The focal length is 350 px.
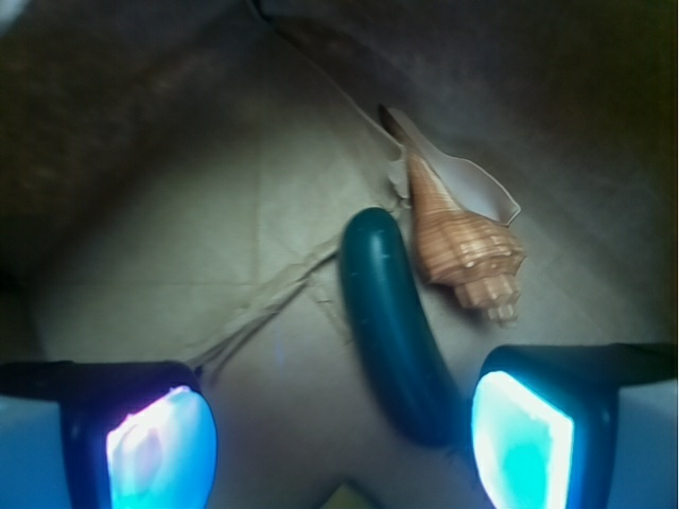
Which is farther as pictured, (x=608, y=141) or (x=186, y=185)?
(x=186, y=185)

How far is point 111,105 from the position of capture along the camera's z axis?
126 mm

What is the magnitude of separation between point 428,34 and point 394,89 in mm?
22

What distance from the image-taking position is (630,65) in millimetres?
76

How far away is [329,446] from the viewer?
0.380 ft

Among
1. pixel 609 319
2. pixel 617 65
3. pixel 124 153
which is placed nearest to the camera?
pixel 617 65

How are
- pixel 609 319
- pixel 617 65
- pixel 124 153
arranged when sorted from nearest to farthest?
pixel 617 65
pixel 609 319
pixel 124 153

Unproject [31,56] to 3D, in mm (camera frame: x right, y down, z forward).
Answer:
(-91, -64, 98)

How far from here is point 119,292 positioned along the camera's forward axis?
0.129m

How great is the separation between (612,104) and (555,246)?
47 mm

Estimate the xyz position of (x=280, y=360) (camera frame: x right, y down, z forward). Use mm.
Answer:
(-15, 35, 121)

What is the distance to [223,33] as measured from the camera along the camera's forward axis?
12.8cm

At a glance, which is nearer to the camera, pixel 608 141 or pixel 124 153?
pixel 608 141

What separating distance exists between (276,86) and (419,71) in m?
0.053

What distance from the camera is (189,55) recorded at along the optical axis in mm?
130

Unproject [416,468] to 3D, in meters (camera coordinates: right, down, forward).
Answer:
(0.031, 0.069, 0.112)

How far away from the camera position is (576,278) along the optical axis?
114mm

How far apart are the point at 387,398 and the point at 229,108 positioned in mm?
118

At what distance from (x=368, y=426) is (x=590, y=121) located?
11.6cm

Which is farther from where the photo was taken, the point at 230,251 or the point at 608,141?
the point at 230,251

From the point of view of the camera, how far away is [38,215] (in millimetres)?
130

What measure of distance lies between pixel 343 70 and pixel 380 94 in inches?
0.68

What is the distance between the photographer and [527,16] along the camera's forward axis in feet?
0.273
